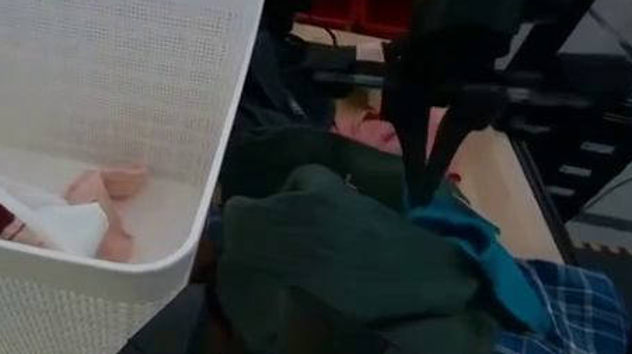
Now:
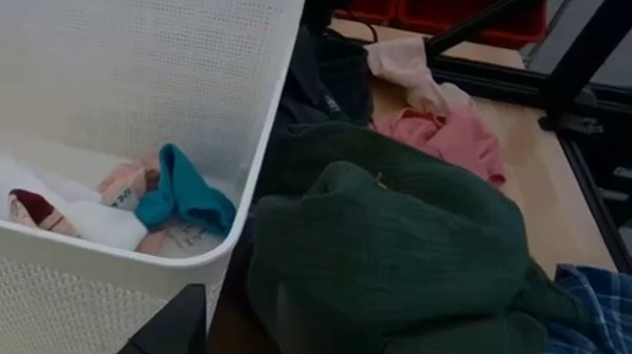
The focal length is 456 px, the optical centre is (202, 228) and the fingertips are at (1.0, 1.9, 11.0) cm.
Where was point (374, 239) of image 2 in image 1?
[344, 239]
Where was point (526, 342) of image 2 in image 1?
[479, 335]
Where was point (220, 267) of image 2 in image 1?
[181, 271]
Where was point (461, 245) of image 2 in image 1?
[417, 243]
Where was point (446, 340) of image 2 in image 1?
[405, 336]
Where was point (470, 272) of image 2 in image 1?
[426, 269]
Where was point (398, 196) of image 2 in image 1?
[365, 196]
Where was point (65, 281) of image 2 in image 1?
[26, 290]
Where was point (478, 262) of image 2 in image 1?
[433, 259]
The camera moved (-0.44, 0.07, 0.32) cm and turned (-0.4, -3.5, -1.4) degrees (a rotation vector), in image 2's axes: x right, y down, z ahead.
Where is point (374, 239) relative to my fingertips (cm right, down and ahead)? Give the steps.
In image 1: (344, 239)
Lens distortion: small
Corrected for the turn = (344, 239) rotated by (0.4, 3.5, 1.4) degrees = (375, 240)
Parallax in x = 375 - 374 = 1 px, too small to triangulate
Depth ~ 20.8 cm
Right of the camera = (x - centre x) * depth / focal length = (374 - 202) * 20.8 / 456 = 7.8 cm
Down from the camera = (y - centre y) * depth / focal length = (239 - 228) * 20.8 / 456 = 0.5 cm
From the fingertips = (right, down, depth) - fingertips = (7.8, 0.5, 20.8) - (1.0, 1.9, 11.0) = (6.8, -1.4, 9.8) cm
Between the fingers? no
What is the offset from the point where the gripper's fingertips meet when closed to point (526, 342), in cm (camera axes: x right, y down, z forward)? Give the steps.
In image 1: (479, 335)
Lens distortion: small
Corrected for the turn = (479, 335) rotated by (0.4, 3.5, 1.4) degrees = (515, 343)
Parallax in x = 515 - 526 = -11 px
Pixels from centre = 515 - 202 = 313 px
Depth = (focal length * move right - pixels from centre * move ahead) / parallax = (456 * (-0.44) - 313 * 0.32) / (-11) = (-200.64 - 100.16) / (-11) = -300.8 / (-11) = 27.3 cm
Right of the camera ~ 19.7 cm
Down from the camera ~ 6.9 cm
From the fingertips = (right, down, depth) - fingertips = (19.7, 6.9, 27.3) - (1.0, 1.9, 11.0) = (18.7, 5.0, 16.3) cm
Between the fingers? no
